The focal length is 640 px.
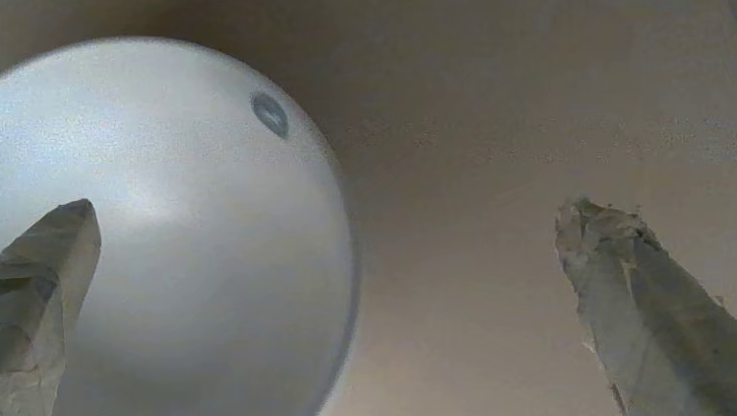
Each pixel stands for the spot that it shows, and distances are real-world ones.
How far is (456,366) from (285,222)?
2.73 inches

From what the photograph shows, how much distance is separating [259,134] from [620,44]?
13.5 centimetres

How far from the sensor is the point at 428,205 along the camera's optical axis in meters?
0.210

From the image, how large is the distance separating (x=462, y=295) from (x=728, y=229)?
0.269 ft

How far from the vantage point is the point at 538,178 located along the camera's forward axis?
0.213 meters

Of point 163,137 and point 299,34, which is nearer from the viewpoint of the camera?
point 163,137

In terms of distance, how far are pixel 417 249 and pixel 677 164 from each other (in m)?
0.086

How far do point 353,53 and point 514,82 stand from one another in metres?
0.056

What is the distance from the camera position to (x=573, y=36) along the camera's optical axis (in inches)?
9.10

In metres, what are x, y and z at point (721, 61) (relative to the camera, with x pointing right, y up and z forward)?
(0.112, 0.046, 0.222)

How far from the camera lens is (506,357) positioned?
0.632ft

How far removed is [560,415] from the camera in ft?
0.611

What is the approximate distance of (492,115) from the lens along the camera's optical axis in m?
0.222

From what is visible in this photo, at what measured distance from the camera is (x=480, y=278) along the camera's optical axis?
0.660 feet

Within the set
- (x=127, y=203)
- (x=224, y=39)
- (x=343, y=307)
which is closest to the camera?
(x=343, y=307)

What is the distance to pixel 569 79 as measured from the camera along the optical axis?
22.6cm

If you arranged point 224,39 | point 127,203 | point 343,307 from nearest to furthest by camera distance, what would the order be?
1. point 343,307
2. point 127,203
3. point 224,39

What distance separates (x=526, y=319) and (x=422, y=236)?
4.1 cm

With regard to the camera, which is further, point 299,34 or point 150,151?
point 299,34

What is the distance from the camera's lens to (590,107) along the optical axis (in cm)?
22.2

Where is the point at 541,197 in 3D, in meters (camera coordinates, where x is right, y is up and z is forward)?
(0.054, 0.003, 0.211)

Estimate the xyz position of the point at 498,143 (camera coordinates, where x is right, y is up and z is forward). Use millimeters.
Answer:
(42, 21, 218)

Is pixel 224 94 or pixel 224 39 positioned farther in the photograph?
pixel 224 39
